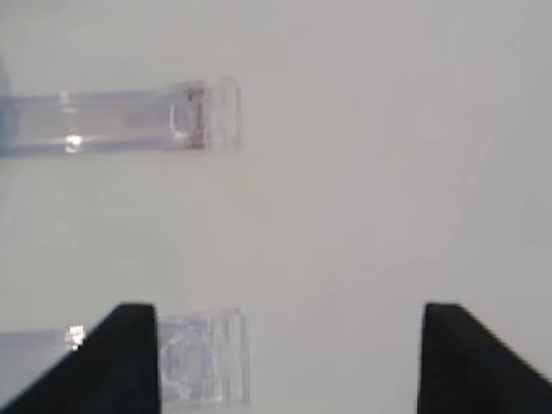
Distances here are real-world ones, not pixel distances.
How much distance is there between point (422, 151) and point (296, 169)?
6.2cm

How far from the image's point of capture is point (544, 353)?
12.79 inches

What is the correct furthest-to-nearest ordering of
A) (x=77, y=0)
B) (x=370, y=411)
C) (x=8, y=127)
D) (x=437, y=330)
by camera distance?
(x=77, y=0), (x=8, y=127), (x=370, y=411), (x=437, y=330)

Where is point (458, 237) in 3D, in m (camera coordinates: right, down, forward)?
(0.082, 0.014, 0.354)

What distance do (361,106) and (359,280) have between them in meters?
0.096

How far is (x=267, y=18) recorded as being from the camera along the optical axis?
42.6 cm

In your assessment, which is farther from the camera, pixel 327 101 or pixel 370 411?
pixel 327 101

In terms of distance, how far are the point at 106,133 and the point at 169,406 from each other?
0.141 metres

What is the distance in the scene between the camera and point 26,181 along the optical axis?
1.227 feet

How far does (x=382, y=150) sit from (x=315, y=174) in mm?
35

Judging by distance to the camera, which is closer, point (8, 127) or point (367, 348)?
point (367, 348)

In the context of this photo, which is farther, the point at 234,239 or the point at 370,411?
the point at 234,239

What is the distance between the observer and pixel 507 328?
1.085ft

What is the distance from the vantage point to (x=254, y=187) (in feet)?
1.212

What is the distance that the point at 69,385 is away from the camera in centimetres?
9.2

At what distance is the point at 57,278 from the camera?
347 mm

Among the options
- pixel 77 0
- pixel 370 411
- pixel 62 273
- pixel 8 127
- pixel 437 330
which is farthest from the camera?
pixel 77 0

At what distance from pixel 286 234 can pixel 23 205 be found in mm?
122

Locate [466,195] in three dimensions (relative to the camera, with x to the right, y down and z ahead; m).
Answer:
(0.088, -0.005, 0.365)

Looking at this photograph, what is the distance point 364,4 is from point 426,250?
0.154m

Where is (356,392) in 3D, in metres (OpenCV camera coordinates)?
(0.032, 0.074, 0.318)

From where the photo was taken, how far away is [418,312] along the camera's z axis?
1.100ft

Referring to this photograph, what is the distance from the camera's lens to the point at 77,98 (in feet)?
1.309
